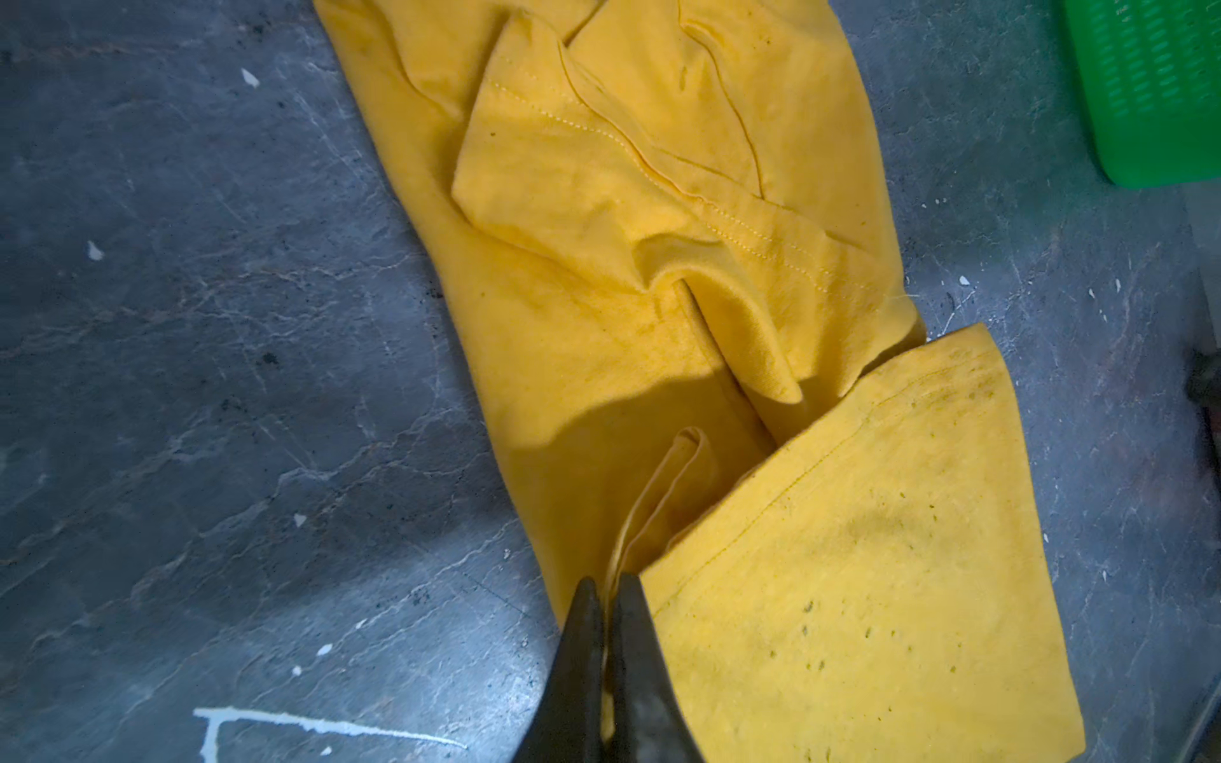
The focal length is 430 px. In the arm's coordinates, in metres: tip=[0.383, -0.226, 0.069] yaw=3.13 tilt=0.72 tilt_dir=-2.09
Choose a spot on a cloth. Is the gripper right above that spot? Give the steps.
Cloth: at (629, 154)
Going straight down, the gripper lands at: (562, 560)
Error right in the picture ≈ 0.021 m
Error up in the picture ≈ 0.125 m
Picture right, in the arm's axes = (cos(yaw), sin(yaw)) = (cos(3.13), sin(3.13)) = (-1.000, 0.012)
Picture up, in the arm's axes = (-sin(yaw), cos(yaw)) = (-0.012, -1.000)
Move = error right × picture right + error up × picture up = 0.021 × (-1.000, 0.012) + 0.125 × (-0.012, -1.000) = (-0.023, -0.125) m
New position = tip + move = (0.383, -0.226) + (-0.023, -0.125) = (0.360, -0.351) m
Length of the move = √((-0.023)² + (-0.125)²) = 0.127 m
Lined up (within 0.02 m)? 0.127 ≥ 0.02, so no
